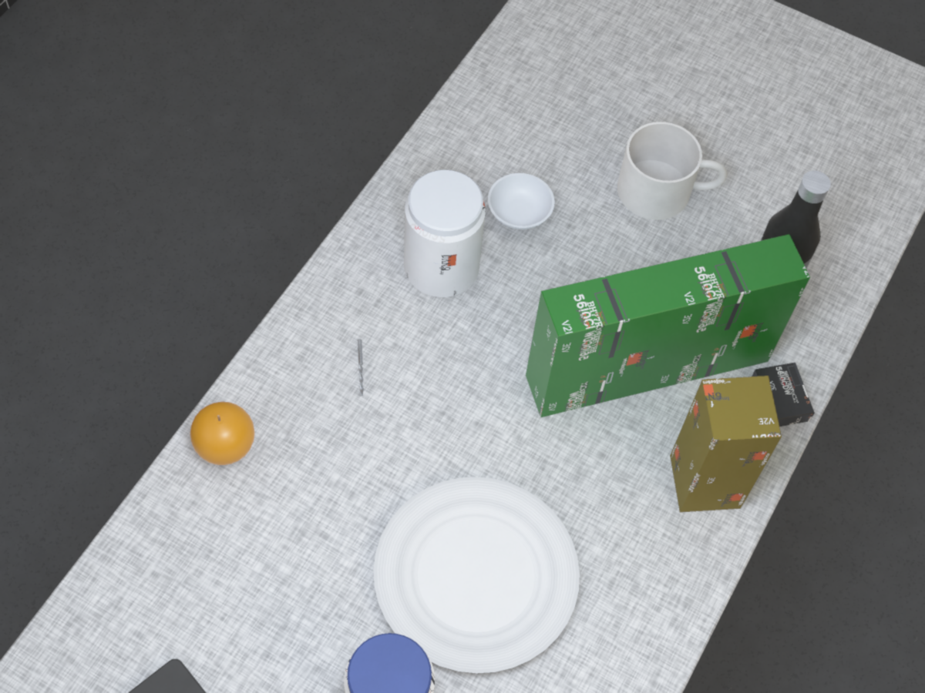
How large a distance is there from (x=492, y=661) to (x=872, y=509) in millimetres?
1083

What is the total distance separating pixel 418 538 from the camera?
4.824 feet

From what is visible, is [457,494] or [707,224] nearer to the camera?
[457,494]

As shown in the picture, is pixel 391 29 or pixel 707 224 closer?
pixel 707 224

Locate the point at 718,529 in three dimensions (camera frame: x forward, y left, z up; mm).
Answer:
(1501, -277, -199)

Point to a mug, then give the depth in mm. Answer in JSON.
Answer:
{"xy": [665, 162], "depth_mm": 1737}

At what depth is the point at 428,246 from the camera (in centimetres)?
153.5

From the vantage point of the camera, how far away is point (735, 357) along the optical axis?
5.146 ft

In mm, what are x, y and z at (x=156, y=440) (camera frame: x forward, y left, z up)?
(2271, 503, -155)

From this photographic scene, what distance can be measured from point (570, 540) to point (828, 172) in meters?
0.616

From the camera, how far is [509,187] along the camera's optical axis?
1697mm

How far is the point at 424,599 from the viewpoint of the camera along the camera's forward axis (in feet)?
4.730

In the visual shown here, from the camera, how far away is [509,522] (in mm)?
1486

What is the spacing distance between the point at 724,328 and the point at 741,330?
0.028 m

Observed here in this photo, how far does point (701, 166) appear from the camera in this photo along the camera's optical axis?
1.663 metres

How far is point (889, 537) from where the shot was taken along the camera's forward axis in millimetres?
2248

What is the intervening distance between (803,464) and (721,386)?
3.249 feet

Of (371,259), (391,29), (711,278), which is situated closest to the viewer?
(711,278)
